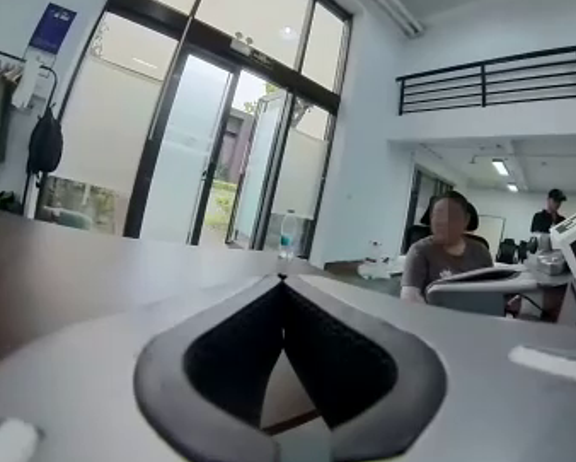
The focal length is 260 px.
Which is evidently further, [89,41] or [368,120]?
[368,120]

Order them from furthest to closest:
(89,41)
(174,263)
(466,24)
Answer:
(466,24) → (89,41) → (174,263)

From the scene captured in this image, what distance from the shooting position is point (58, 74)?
56.53 inches

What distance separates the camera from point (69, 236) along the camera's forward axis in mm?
643

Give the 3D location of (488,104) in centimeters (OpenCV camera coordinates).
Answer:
(303.7, -166.9, 296.0)

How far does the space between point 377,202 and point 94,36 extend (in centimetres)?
466.4

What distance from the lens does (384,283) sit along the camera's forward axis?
13.149ft

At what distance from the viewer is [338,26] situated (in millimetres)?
3424

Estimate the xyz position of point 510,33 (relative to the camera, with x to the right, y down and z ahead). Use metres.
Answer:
(3.570, -2.753, 2.462)

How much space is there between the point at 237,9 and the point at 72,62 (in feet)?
6.773

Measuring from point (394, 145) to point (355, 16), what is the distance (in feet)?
8.316

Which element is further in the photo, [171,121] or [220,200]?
[220,200]

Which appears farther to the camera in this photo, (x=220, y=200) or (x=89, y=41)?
(x=220, y=200)

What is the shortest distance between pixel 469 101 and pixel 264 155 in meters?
3.329

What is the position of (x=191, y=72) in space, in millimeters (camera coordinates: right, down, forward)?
(-1088, -1694, 2357)

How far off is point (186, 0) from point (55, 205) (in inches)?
103.22

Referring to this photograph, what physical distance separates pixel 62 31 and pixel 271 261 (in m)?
2.528

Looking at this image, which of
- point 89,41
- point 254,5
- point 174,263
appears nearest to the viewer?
point 174,263

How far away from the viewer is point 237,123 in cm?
324.1

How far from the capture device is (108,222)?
236.7 cm

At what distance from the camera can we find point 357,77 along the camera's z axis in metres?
3.478

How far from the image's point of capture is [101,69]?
1824 millimetres

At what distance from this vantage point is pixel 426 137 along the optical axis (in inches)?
147.41
